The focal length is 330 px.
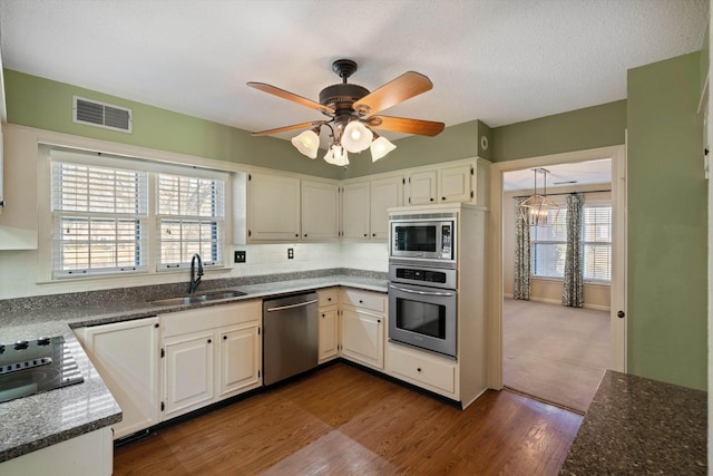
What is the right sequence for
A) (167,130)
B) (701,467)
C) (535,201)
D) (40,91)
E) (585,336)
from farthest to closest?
(535,201), (585,336), (167,130), (40,91), (701,467)

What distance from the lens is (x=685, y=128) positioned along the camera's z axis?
1.85 m

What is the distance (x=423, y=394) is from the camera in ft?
9.88

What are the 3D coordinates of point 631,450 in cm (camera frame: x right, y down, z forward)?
(74, 58, 90)

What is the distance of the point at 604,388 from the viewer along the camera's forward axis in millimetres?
1283

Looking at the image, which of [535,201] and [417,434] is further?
[535,201]

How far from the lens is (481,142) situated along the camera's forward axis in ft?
10.0

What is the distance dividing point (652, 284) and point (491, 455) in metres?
1.47

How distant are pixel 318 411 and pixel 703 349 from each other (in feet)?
8.23

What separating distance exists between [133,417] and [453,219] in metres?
2.76

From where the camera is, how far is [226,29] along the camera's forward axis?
1686 millimetres

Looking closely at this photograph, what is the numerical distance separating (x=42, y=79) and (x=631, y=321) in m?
4.07

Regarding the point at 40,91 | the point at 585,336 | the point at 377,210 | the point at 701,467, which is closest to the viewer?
the point at 701,467

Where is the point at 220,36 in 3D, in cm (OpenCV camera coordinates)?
(-72, -106, 174)

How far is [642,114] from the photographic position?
1.98 metres

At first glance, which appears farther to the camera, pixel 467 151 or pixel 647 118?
pixel 467 151

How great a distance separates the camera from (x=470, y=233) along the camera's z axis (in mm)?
2896

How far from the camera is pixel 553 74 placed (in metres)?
2.14

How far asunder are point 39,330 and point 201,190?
1.67 m

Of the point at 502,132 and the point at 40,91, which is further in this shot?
the point at 502,132

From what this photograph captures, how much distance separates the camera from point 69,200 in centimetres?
247

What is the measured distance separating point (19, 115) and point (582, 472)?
334 cm

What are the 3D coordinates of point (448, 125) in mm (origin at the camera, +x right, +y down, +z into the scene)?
(870, -1066, 3141)
